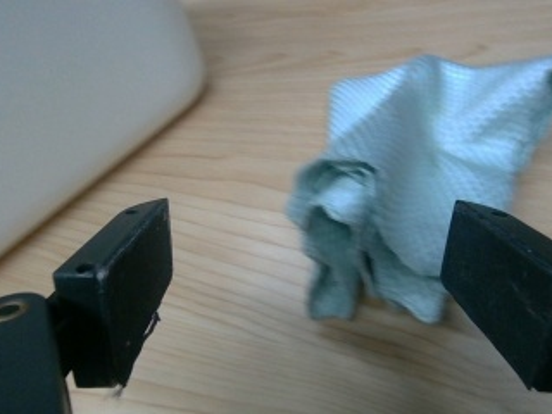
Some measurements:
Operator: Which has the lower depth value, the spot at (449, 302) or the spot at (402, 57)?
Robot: the spot at (449, 302)
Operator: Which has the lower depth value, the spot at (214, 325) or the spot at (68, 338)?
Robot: the spot at (68, 338)
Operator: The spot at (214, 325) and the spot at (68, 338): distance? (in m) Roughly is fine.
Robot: 0.08 metres
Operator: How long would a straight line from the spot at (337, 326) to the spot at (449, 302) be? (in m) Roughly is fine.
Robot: 0.04 metres
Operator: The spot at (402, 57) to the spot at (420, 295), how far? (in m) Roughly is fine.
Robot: 0.15 metres
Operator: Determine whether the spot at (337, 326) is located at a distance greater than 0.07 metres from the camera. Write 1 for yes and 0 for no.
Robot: 1
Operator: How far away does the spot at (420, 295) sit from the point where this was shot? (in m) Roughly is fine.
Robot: 0.13 metres
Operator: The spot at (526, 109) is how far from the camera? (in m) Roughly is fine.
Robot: 0.14 metres
